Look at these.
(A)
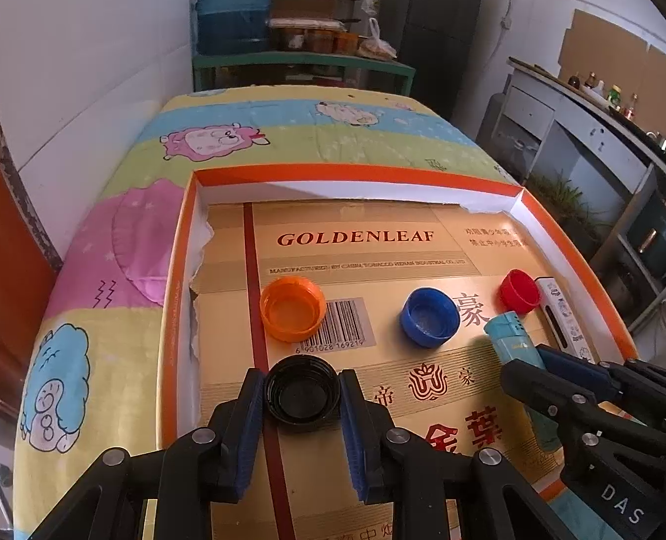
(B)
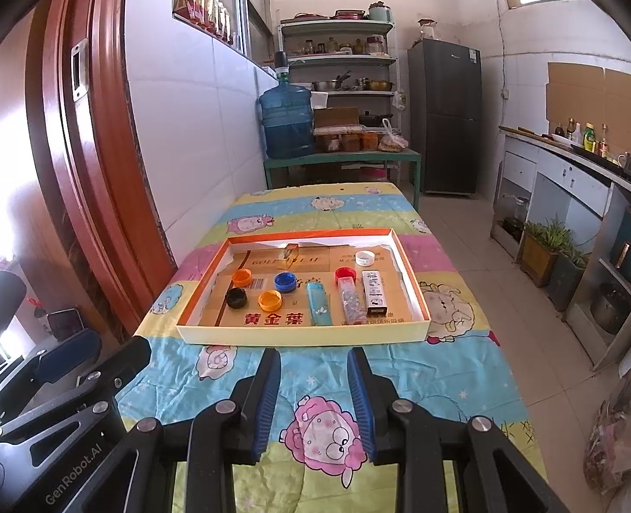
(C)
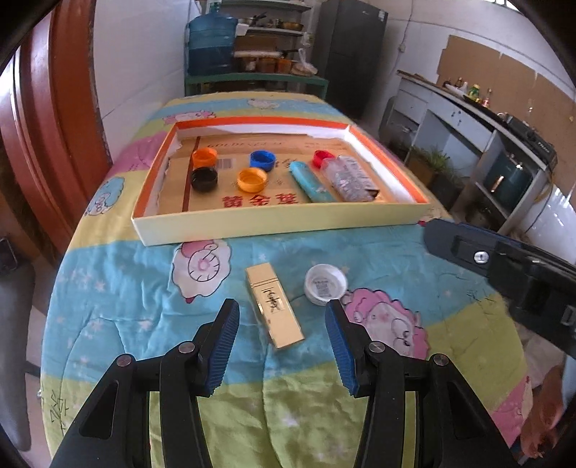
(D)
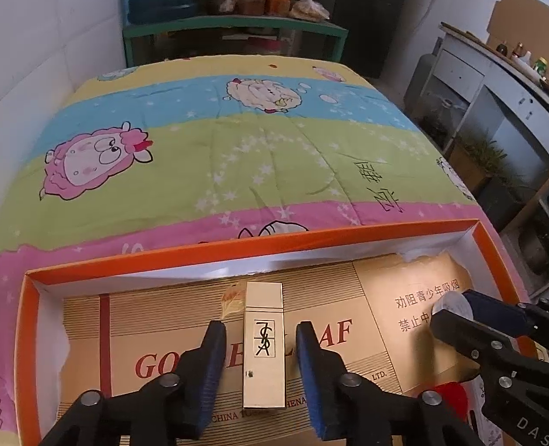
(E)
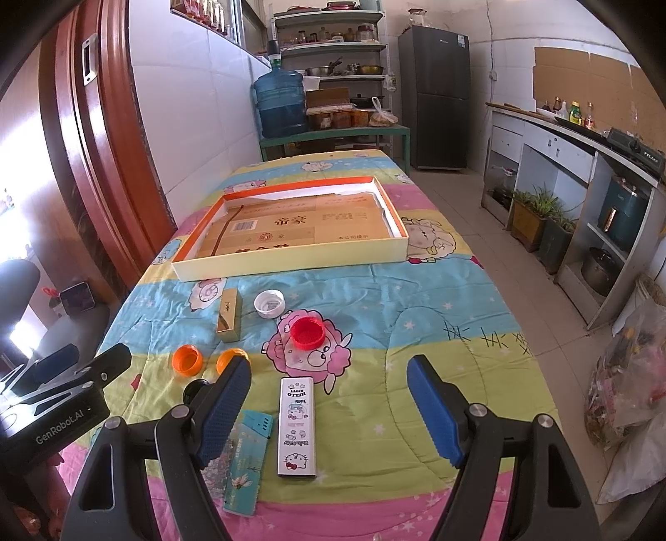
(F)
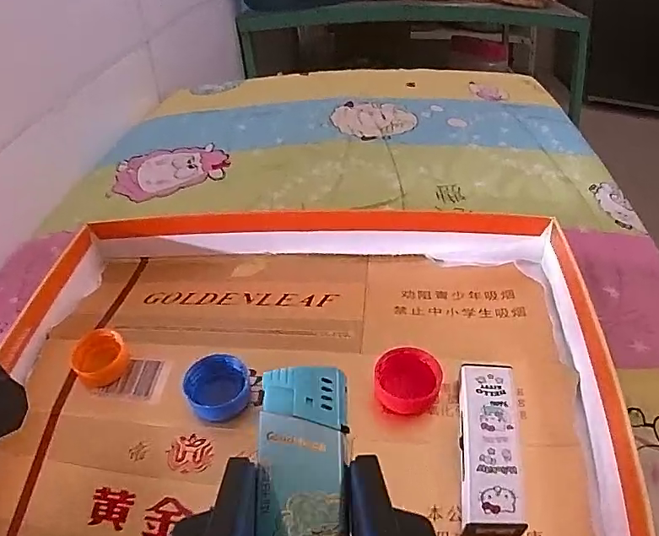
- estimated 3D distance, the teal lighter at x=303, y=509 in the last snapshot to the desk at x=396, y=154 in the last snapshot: 36.7cm.
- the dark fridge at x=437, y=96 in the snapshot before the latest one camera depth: 161.4cm.
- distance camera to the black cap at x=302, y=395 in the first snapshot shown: 11.9cm.
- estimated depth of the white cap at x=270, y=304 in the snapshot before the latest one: 25.9cm.
